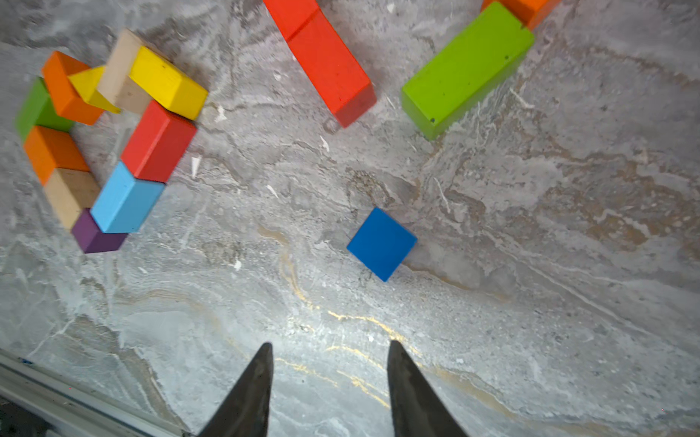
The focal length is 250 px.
sensor-to-tan brick seen at <71, 195> distance - 0.221 metres
the red brick seen at <159, 140> vs the dark blue cube seen at <382, 243> closest - The dark blue cube
distance camera to the orange brick seen at <53, 153> - 0.234 metres
dist the purple cube seen at <96, 235> to the dark blue cube seen at <382, 243> - 0.255 metres
nearer of the purple cube seen at <96, 235> and the spot at pixel <395, 252> - The spot at pixel <395, 252>
range to the light blue brick seen at <126, 199> - 0.205 metres
